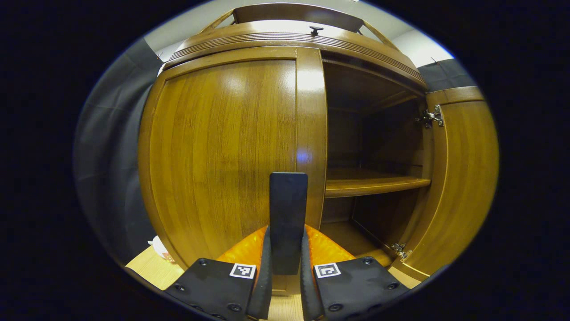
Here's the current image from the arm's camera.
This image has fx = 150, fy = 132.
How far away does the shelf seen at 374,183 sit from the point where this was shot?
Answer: 19.7 centimetres.
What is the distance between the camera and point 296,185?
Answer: 11.3 centimetres.
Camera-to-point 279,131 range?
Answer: 14.0 centimetres.
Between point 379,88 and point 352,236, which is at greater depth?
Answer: Point 352,236.
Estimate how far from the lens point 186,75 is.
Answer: 12.5 centimetres.
